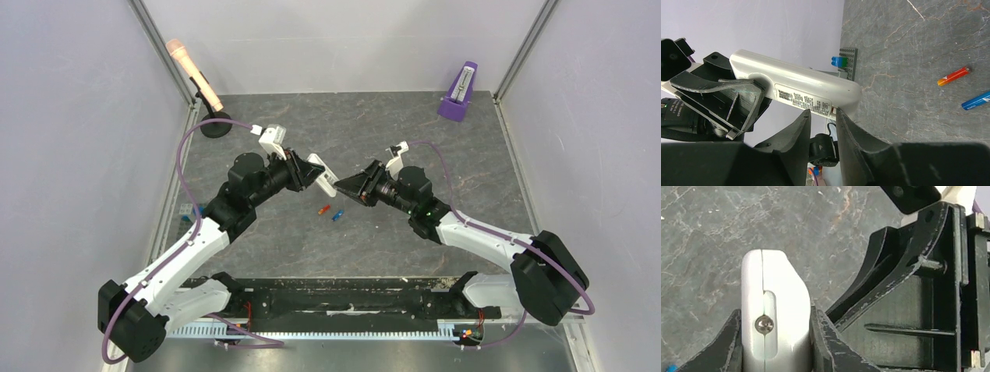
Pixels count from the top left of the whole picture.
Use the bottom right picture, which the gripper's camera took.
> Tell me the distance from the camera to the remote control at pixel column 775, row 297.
I'd estimate 10.9 cm.
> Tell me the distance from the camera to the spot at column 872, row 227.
I'd estimate 65.5 cm.
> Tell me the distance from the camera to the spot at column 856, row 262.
I'd estimate 59.5 cm.
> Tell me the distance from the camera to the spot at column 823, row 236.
I'd estimate 56.8 cm.
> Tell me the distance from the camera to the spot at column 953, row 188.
I'd estimate 26.7 cm.
